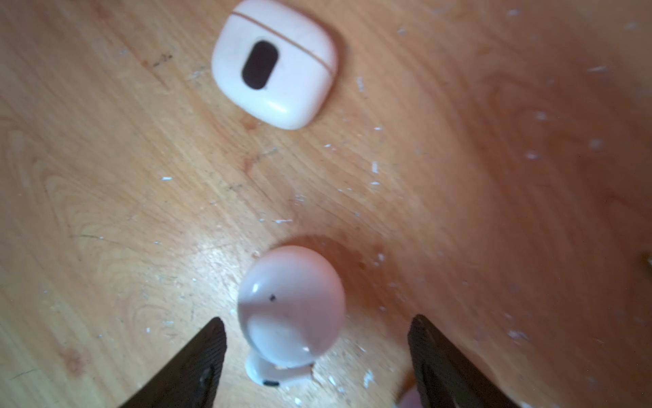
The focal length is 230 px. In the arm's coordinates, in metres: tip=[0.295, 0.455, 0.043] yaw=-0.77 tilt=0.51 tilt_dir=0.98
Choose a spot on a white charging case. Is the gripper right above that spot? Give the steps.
White charging case: pixel (275, 54)
Spot straight below the gripper: (316, 322)
Gap right in the picture ≈ -0.016 m
Gap up in the picture ≈ 0.106 m
Picture right, in the arm's axes = (cos(yaw), sin(yaw)) = (cos(-0.77), sin(-0.77)) = (0.718, -0.696)
Picture up, in the arm's axes = (-sin(yaw), cos(yaw)) = (0.696, 0.718)
Move = gap right × picture right + gap up × picture up = -0.016 × (0.718, -0.696) + 0.106 × (0.696, 0.718) = (0.062, 0.087) m
Target = tip + move = (0.295, 0.455) + (0.062, 0.087) = (0.357, 0.542) m
Distance to move = √(0.062² + 0.087²) = 0.107 m
Lined up (within 0.02 m)? 0.107 ≥ 0.02, so no
